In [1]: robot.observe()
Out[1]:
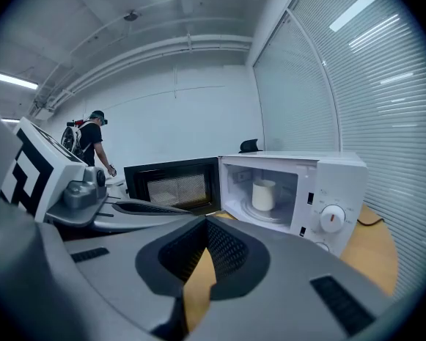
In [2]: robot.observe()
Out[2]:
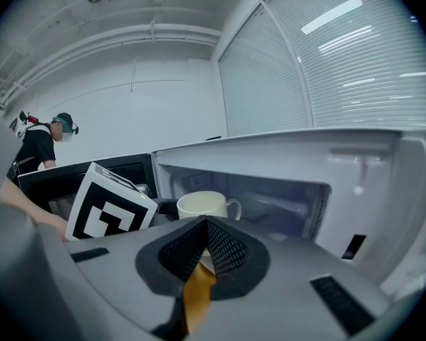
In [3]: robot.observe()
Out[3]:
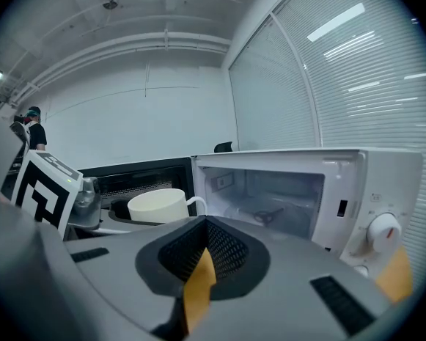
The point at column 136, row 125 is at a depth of 1.4 m.
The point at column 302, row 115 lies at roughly 0.7 m from the camera.
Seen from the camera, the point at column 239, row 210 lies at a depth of 0.4 m.
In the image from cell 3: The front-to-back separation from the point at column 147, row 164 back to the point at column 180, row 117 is 1.4 m.
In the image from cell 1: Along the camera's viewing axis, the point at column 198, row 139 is 1.9 m out.
